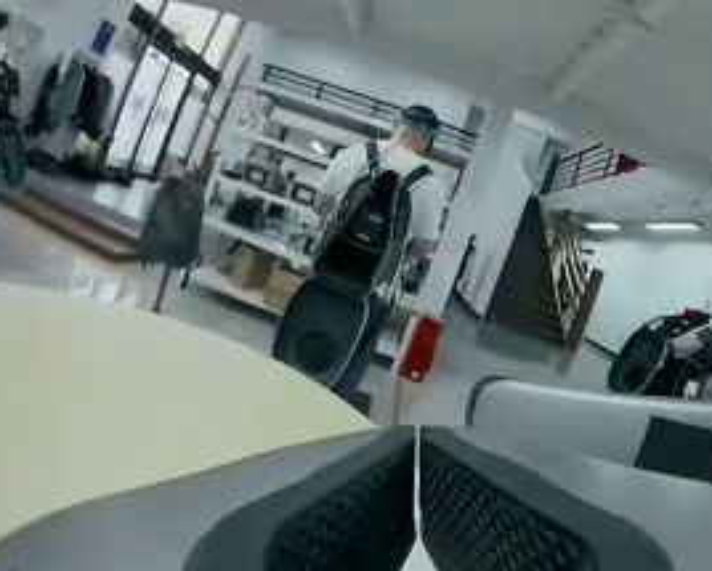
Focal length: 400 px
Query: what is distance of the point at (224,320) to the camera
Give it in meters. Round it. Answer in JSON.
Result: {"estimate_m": 3.20}
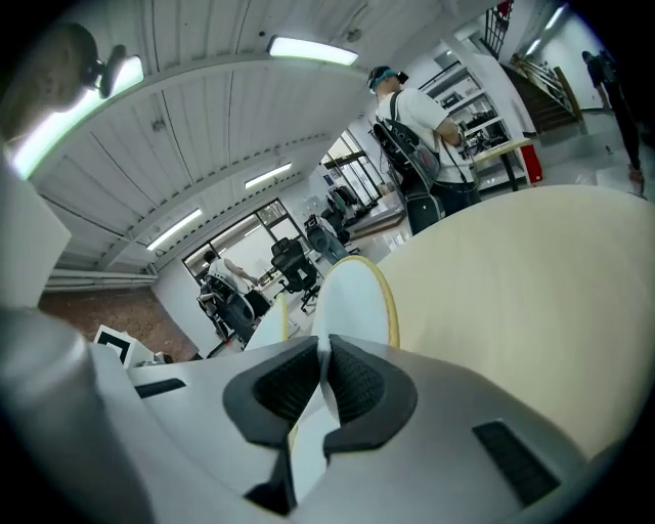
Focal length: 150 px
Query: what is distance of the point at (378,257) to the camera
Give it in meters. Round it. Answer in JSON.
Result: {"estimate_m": 2.61}
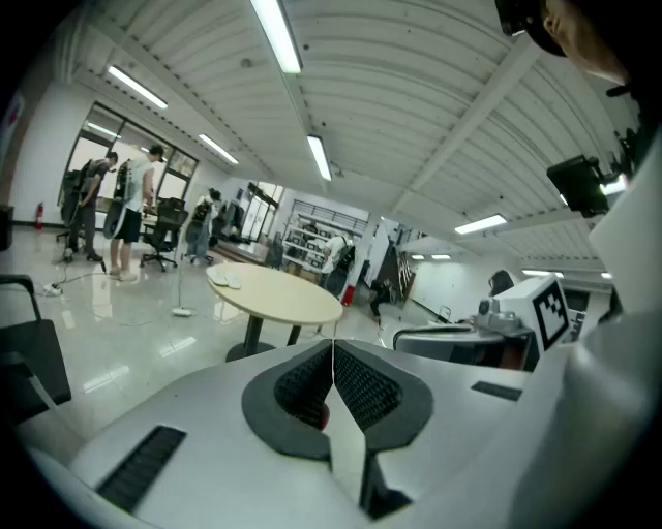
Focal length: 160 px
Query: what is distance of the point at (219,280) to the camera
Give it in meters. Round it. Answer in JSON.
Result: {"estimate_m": 0.75}
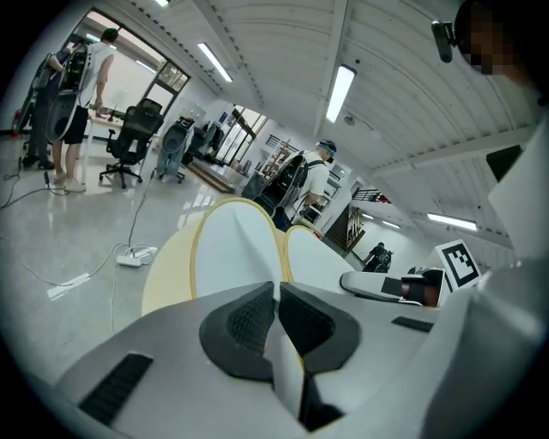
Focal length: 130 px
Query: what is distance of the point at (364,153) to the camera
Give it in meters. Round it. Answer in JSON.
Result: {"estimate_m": 2.77}
